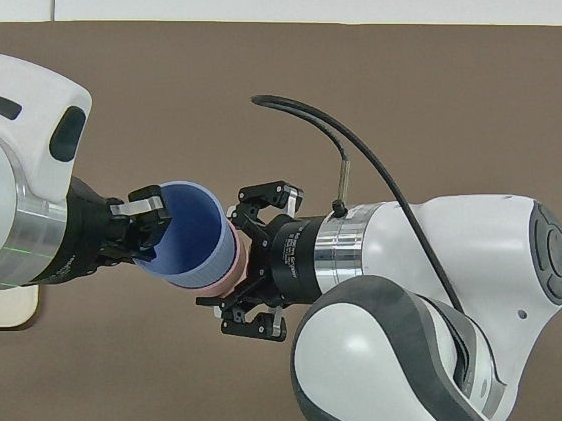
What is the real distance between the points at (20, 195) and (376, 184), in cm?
57.8
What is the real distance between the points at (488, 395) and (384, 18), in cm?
63.9
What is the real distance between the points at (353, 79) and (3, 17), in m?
0.47
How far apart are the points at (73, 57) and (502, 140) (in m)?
0.57
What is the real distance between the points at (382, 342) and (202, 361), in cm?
51.2
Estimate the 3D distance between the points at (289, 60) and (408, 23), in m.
0.16
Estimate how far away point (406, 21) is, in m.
0.90
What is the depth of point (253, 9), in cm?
90.8
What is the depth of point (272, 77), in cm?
89.0
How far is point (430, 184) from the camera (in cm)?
87.7
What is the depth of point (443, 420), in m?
0.36
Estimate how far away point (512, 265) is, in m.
0.43
